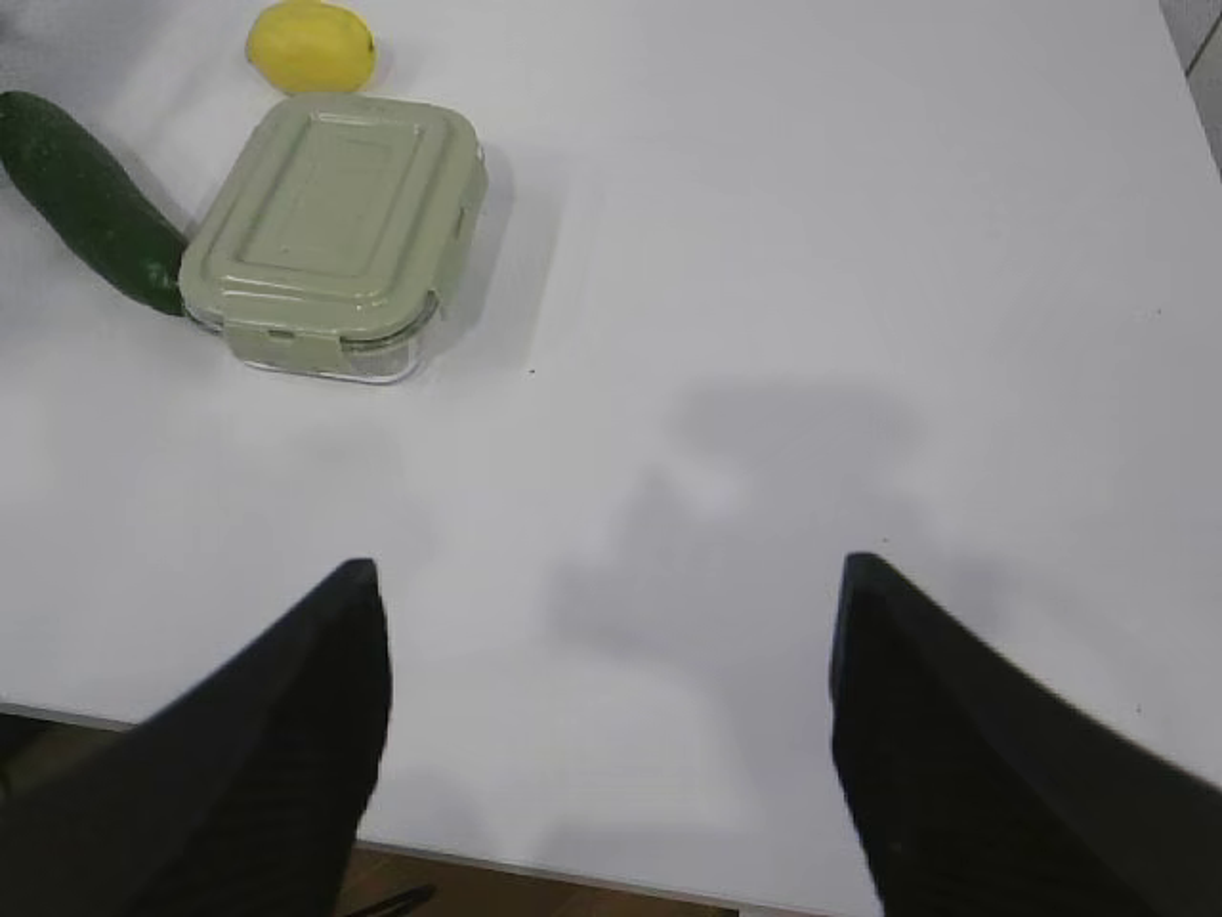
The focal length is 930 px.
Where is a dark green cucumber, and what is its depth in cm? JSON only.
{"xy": [86, 203], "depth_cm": 41.0}
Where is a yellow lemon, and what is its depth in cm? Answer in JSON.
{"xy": [312, 48], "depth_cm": 48.4}
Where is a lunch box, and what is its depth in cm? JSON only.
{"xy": [342, 230], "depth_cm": 38.0}
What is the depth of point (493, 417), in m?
0.40
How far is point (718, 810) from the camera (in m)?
0.31
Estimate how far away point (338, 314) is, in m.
0.36
